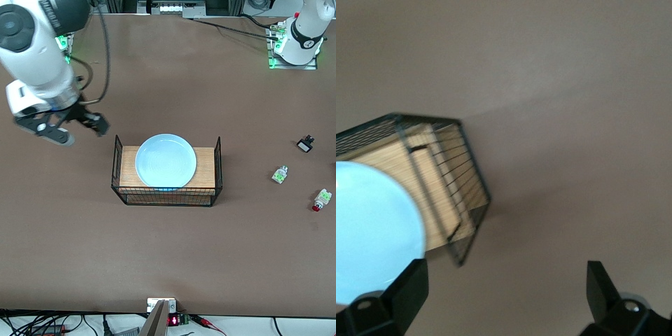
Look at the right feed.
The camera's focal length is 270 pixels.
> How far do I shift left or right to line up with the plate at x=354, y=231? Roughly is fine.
Left by 21 cm
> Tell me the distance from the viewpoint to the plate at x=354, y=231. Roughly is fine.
Approximately 34 cm
